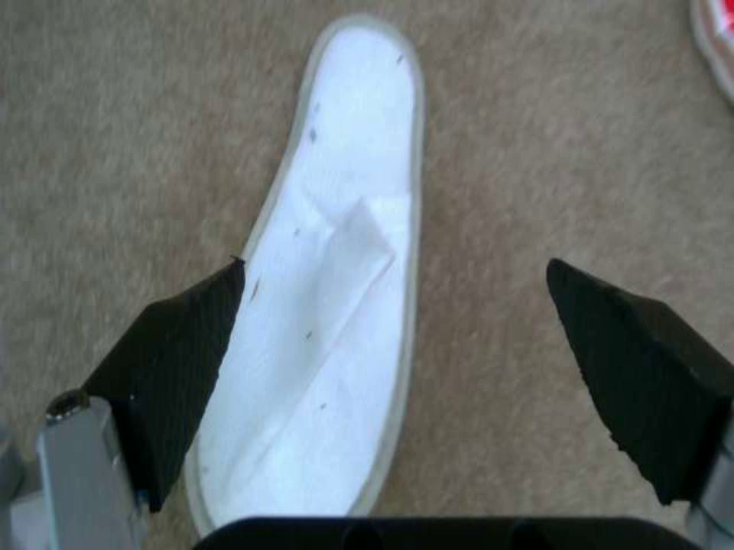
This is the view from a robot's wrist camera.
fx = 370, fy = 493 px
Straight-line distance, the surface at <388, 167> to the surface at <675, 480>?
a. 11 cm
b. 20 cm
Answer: b. 20 cm
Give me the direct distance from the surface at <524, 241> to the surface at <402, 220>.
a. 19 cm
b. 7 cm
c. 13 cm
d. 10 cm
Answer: d. 10 cm
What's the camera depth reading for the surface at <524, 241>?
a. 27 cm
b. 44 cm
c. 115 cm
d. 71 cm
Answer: a. 27 cm
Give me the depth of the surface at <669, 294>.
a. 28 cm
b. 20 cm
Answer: a. 28 cm
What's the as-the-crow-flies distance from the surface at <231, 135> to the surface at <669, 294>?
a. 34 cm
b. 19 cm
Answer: a. 34 cm
